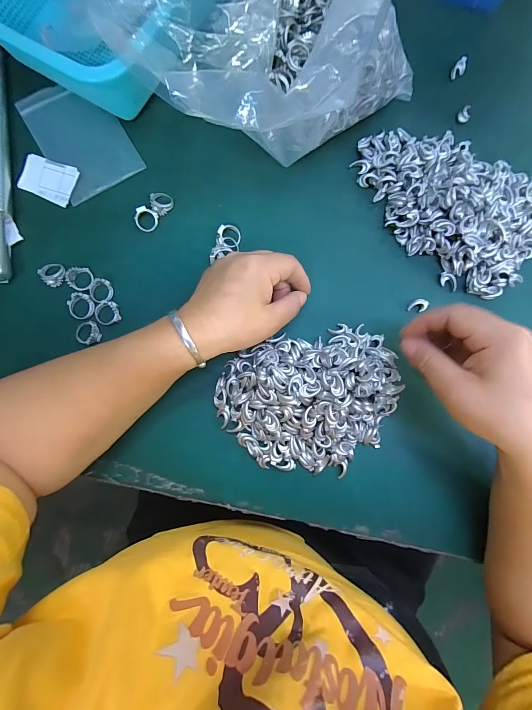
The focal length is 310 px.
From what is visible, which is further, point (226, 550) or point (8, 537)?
point (226, 550)

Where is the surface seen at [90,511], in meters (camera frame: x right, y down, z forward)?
(-0.600, 0.534, 1.064)

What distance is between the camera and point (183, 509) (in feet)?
1.476

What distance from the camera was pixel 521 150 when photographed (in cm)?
31.9

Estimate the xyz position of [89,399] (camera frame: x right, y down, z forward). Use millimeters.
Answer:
(-126, 32, 222)

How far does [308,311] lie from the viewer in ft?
0.970

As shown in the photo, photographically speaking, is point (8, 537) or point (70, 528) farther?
point (70, 528)

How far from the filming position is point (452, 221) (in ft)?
0.949

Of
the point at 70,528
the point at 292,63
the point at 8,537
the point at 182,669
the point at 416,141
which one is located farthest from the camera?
the point at 70,528

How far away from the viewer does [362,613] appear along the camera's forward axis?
216 mm

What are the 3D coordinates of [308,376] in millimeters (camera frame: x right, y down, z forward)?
(38, 19, 278)

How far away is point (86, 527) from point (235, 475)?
107.7 centimetres

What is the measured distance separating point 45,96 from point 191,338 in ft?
1.015

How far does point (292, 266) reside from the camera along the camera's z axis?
257mm

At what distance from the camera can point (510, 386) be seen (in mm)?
196

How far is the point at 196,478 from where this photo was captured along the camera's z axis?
0.281 meters

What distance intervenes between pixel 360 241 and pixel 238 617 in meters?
0.315

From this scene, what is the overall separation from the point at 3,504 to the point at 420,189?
0.405m

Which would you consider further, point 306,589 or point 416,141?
point 416,141

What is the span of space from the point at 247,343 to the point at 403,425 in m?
0.166

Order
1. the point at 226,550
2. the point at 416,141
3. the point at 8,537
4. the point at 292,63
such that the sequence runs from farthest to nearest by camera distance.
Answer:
the point at 416,141 > the point at 292,63 > the point at 226,550 > the point at 8,537

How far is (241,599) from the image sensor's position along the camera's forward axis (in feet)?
0.656

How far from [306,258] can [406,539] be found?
27.1 cm
